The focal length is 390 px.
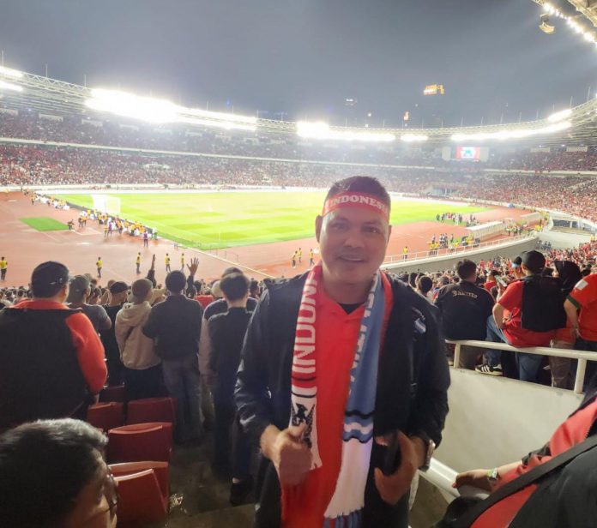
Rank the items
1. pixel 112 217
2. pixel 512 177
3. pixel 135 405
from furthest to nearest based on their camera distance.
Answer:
pixel 512 177, pixel 112 217, pixel 135 405

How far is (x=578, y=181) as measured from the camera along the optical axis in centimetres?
6156

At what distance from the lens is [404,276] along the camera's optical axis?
46.4 feet

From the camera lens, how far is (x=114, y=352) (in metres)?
5.23

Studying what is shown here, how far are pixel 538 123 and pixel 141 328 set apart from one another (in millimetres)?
70861

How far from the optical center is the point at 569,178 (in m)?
64.0

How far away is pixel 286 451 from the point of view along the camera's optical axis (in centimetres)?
166

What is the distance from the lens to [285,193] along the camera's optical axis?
6612cm

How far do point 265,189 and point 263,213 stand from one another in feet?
84.0

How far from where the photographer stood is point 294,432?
1.72 metres

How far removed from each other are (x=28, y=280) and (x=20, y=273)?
1436mm

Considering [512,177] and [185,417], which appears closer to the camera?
[185,417]

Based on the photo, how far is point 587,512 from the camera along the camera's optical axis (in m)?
0.96

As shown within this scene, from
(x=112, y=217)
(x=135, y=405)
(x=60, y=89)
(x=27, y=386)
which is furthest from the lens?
(x=60, y=89)

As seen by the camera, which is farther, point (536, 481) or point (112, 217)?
point (112, 217)

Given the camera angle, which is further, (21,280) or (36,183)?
(36,183)

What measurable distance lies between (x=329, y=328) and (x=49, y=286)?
264 centimetres

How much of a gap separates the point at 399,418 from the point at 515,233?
1615 inches

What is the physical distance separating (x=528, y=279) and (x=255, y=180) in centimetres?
7334

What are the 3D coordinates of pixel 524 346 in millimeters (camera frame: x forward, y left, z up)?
(4098, -2360, -864)

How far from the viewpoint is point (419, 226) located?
1652 inches

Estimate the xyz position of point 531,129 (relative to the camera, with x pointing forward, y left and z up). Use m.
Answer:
(60.72, -36.03, 20.90)

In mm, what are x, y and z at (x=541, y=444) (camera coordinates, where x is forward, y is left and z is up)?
(3754, -2326, -1727)
